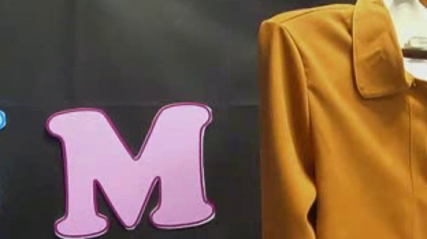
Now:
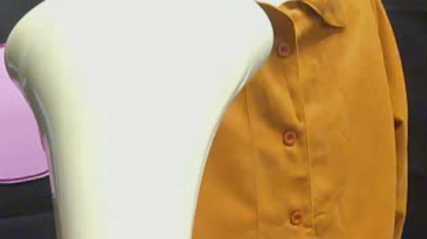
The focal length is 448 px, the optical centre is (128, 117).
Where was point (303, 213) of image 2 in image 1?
out of view
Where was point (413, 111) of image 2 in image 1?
out of view
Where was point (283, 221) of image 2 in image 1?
out of view
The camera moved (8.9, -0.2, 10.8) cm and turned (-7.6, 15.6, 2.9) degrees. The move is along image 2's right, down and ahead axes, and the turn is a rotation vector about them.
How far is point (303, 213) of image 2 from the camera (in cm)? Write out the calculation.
Match in image 1: out of view, so can't triangulate
Estimated depth ≈ 46.2 cm
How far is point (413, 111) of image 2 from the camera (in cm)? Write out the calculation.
Match in image 1: out of view, so can't triangulate
Estimated depth ≈ 87.8 cm
